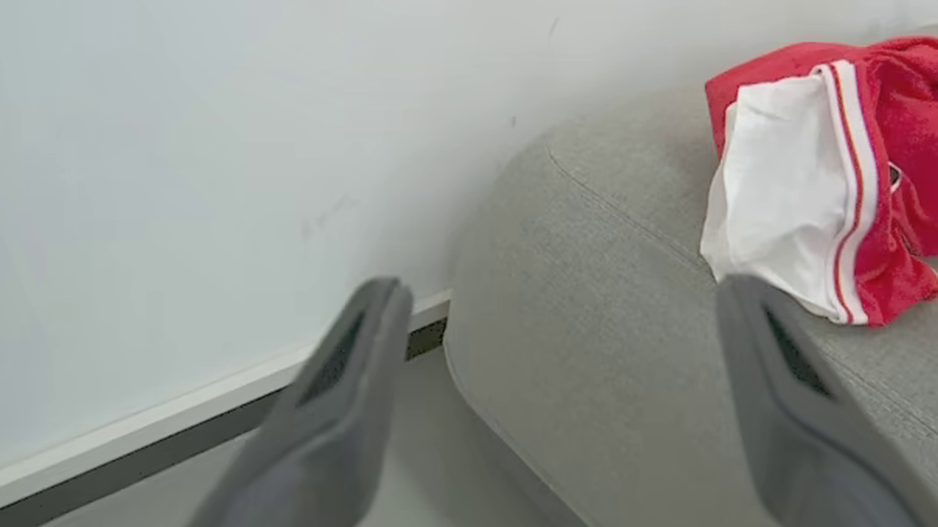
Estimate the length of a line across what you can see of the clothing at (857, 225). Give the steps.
Actual size ≈ 15.4 cm
Edge pixels: (855, 322), (863, 47)
Apparent size = √((863 − 855)² + (322 − 47)²) = 275 px
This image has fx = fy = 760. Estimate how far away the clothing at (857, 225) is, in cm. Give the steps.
Depth = focal length × actual size ÷ apparent size = 760 × 15.4 ÷ 275 = 42.6 cm
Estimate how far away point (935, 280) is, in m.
0.404
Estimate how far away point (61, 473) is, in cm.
54.2
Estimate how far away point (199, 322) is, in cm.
57.6
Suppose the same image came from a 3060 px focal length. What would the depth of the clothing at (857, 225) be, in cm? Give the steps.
Depth = focal length × actual size ÷ apparent size = 3060 × 15.4 ÷ 275 = 171.4 cm
